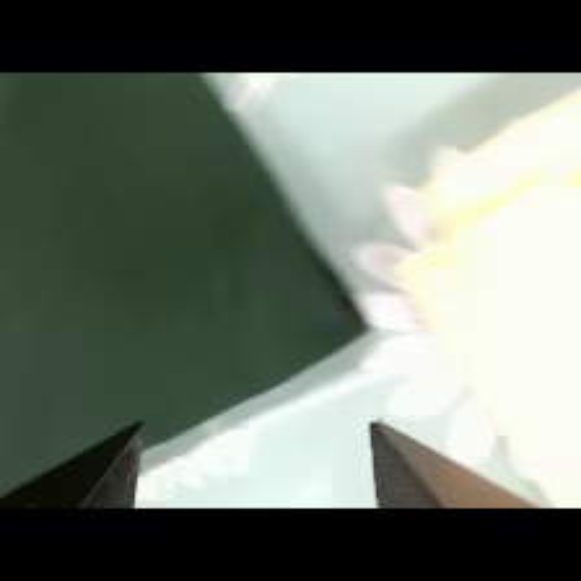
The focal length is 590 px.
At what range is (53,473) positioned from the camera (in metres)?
0.15

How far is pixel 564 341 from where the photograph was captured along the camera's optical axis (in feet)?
0.66

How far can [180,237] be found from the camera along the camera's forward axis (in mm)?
257

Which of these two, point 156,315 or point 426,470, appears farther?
point 156,315

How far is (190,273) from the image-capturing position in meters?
0.26

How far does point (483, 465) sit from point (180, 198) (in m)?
0.16

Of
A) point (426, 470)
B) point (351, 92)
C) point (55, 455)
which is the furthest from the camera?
point (55, 455)

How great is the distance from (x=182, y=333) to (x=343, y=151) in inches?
4.18

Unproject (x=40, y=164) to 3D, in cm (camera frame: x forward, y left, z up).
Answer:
(27.3, 9.7, 7.2)

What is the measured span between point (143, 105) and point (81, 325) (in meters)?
0.11

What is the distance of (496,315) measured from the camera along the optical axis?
8.15 inches

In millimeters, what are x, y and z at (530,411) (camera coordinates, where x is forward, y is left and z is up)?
(212, -99, -31)

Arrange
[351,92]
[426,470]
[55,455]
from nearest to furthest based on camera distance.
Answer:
1. [426,470]
2. [351,92]
3. [55,455]

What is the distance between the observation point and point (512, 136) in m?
0.19

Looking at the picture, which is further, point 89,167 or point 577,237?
point 89,167

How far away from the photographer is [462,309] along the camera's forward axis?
21.1 centimetres

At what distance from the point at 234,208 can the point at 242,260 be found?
0.071 ft

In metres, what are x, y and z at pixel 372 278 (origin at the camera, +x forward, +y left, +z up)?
(0.232, -0.047, 0.017)

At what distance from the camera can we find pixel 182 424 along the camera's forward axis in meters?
0.28

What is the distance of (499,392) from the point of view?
8.46 inches

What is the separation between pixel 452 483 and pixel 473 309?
0.08 meters

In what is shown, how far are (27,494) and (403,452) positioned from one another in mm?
99

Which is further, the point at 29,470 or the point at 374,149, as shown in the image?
the point at 29,470
